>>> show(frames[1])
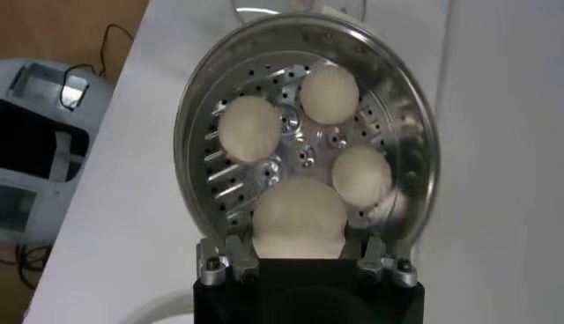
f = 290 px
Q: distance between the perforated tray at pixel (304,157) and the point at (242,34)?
about 0.161 m
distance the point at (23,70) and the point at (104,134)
about 0.789 m
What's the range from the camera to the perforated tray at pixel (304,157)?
about 0.375 m
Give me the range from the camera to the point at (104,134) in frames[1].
about 0.468 m
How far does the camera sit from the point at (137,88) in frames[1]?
about 0.491 m
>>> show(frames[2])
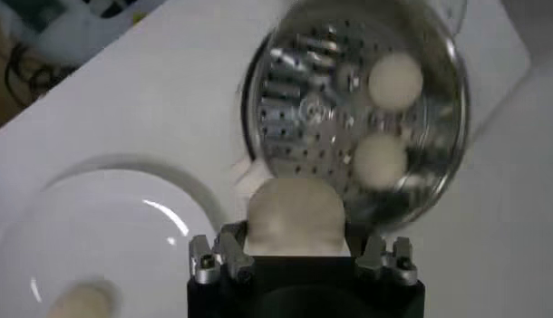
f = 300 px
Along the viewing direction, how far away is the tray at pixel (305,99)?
about 0.395 m
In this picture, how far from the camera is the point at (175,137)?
about 0.493 m
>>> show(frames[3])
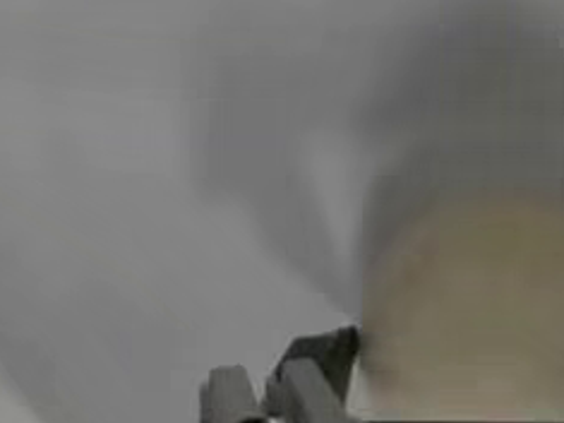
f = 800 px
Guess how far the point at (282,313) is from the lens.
about 0.254 m
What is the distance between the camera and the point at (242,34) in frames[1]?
about 0.311 m
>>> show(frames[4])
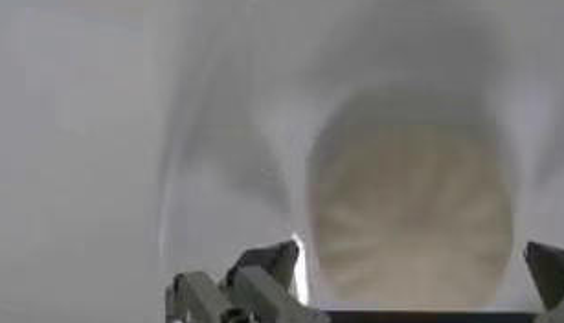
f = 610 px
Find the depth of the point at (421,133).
about 0.245 m
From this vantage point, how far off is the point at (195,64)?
about 0.263 m
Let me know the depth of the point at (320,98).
about 0.250 m
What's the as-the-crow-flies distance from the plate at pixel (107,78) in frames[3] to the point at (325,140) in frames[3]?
about 0.067 m
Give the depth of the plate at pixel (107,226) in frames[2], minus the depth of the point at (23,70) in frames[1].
-0.486 m
